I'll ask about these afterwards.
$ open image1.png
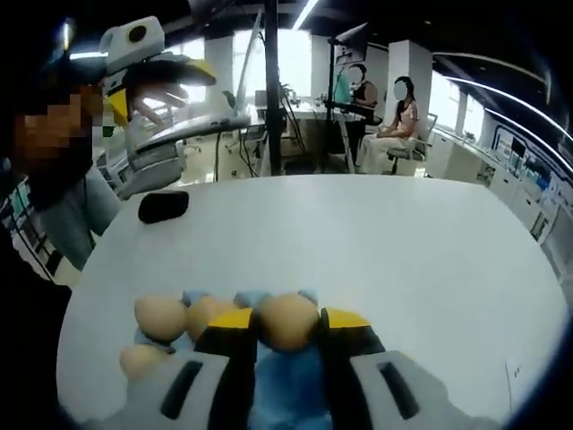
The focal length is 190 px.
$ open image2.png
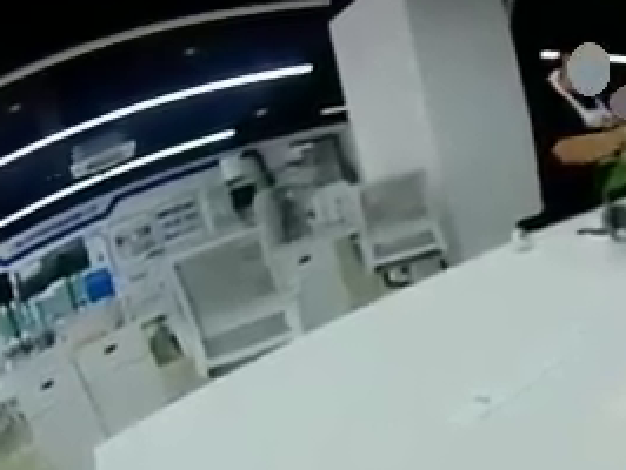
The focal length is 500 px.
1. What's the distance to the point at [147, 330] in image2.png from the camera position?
2.507 m
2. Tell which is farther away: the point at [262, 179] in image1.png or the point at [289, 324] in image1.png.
the point at [262, 179] in image1.png
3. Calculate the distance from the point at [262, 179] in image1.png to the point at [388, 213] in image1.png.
0.235 m
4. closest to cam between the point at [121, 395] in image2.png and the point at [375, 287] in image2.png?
the point at [121, 395] in image2.png
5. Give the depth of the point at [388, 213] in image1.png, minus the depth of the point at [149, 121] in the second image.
-5.814 m
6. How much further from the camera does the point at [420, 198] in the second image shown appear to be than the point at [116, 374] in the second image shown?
0.831 m
